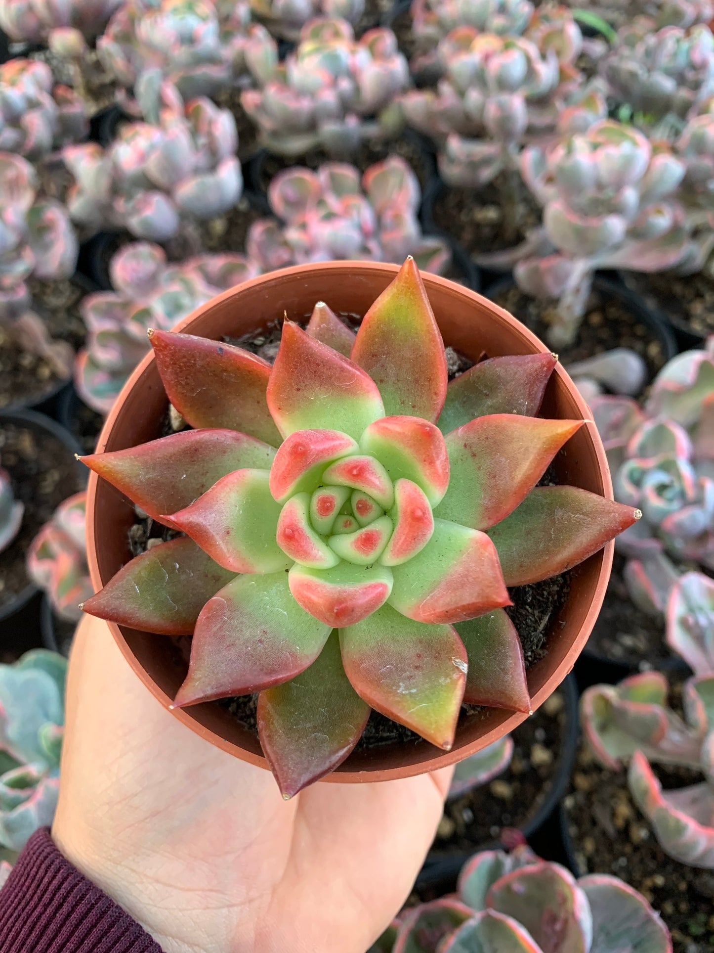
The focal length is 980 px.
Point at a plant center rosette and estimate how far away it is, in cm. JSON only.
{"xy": [350, 525], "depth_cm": 18.0}
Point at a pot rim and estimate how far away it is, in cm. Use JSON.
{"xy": [601, 555], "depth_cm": 18.5}
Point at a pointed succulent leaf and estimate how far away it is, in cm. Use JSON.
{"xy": [179, 467], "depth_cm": 17.8}
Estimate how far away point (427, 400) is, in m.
0.183
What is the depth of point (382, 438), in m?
0.172
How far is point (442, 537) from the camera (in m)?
0.172
